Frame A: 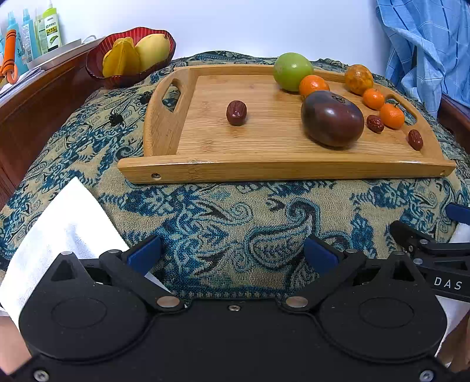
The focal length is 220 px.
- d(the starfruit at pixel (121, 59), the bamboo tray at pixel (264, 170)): 14.9 inches
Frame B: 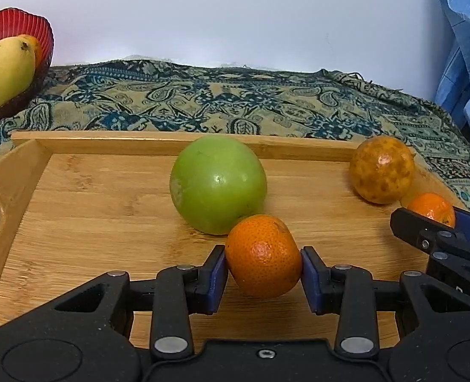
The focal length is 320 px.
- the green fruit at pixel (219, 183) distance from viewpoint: 6.8 inches
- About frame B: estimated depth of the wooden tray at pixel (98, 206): 8.4 inches
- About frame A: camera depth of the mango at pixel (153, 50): 14.6 inches
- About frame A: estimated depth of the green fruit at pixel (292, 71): 10.2 inches
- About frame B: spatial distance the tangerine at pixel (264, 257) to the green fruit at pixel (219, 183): 2.2 inches
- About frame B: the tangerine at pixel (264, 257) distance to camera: 5.2 inches
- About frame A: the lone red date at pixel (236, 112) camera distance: 8.7 inches
